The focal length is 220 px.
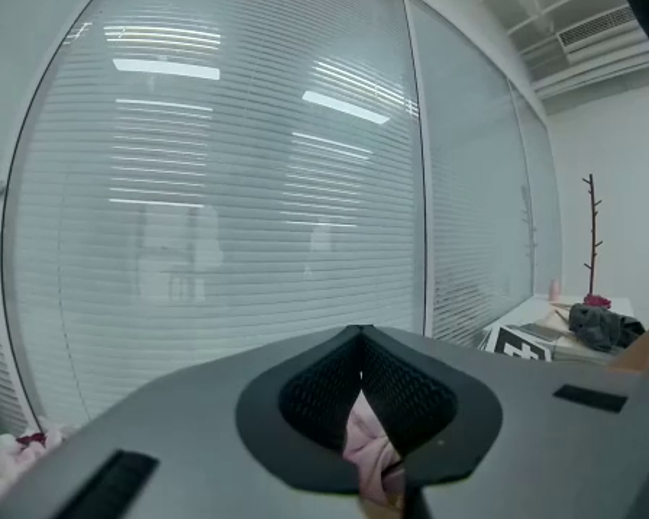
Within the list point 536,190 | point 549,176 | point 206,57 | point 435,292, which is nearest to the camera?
point 206,57

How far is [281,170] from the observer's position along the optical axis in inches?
18.40

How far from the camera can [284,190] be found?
18.70 inches

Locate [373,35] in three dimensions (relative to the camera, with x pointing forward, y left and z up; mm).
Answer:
(510, -143, 774)

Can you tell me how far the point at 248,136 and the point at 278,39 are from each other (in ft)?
1.032

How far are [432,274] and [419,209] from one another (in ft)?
0.699

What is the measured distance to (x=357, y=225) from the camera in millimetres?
551

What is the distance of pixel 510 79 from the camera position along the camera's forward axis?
3.137 feet

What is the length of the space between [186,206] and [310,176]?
0.278m

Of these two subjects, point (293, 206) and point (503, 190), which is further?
point (503, 190)

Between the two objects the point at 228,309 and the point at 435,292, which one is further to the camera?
the point at 435,292

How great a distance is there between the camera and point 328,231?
52.2cm

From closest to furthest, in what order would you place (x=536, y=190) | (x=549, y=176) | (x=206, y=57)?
1. (x=206, y=57)
2. (x=536, y=190)
3. (x=549, y=176)

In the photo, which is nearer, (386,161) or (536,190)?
(386,161)

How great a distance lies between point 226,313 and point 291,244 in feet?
0.662

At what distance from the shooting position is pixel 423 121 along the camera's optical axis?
59.7 cm

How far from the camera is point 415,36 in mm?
562

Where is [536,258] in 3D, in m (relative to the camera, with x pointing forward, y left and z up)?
(1.072, -1.392, -0.058)

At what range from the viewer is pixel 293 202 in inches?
19.12

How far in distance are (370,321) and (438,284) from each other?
0.273 m

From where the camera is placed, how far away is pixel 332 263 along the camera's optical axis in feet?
1.752

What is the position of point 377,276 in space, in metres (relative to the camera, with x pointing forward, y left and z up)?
(0.586, -0.141, -0.047)

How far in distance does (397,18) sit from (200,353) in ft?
4.283
